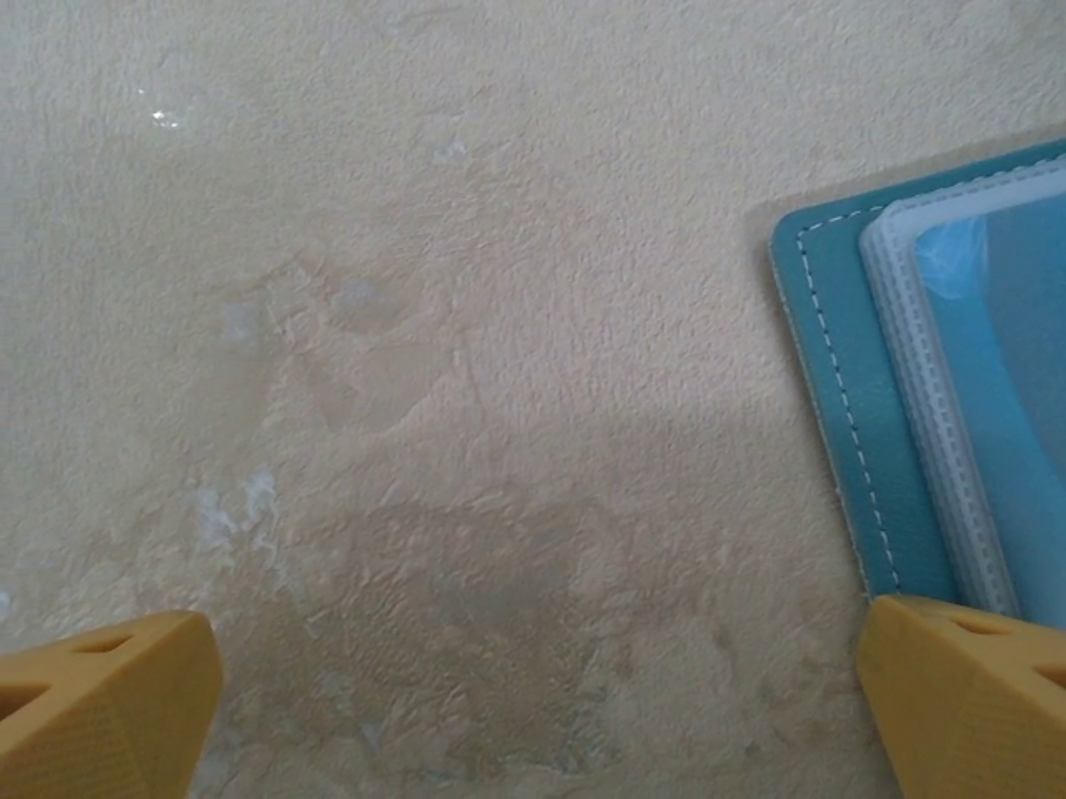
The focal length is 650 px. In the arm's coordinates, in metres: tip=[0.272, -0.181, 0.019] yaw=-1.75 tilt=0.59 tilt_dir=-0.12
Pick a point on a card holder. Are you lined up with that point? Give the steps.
Card holder: at (828, 383)
Spot straight below the gripper: (533, 624)
Offset right in the image ≈ 0.044 m
Offset up in the image ≈ 0.035 m
Image right, in the arm's axes = (cos(yaw), sin(yaw)) = (cos(-1.75), sin(-1.75)) = (-0.178, -0.984)
Image up, in the arm's axes = (-sin(yaw), cos(yaw)) = (0.984, -0.178)
Move = offset right * image right + offset up * image up = 0.044 * (-0.178, -0.984) + 0.035 * (0.984, -0.178) = (0.027, -0.050) m
Target = tip + move = (0.272, -0.181) + (0.027, -0.050) = (0.299, -0.231) m
Length of the move = sqrt(0.027^2 + (-0.050)^2) = 0.057 m
Lined up (within 0.02 m)? 0.057 >= 0.02, so no
